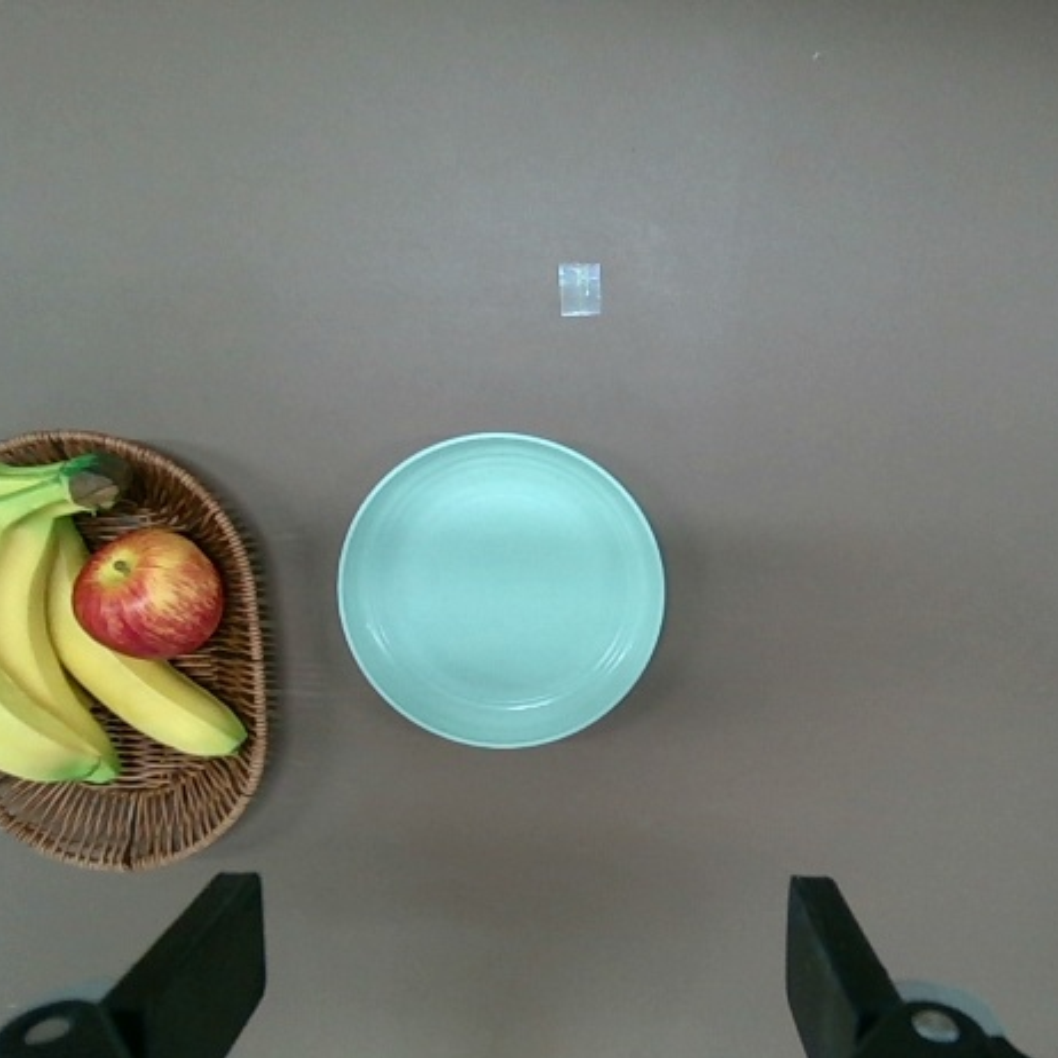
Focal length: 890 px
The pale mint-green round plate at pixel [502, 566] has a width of 19.7 cm.
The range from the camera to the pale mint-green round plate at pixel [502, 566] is 55.8 cm.
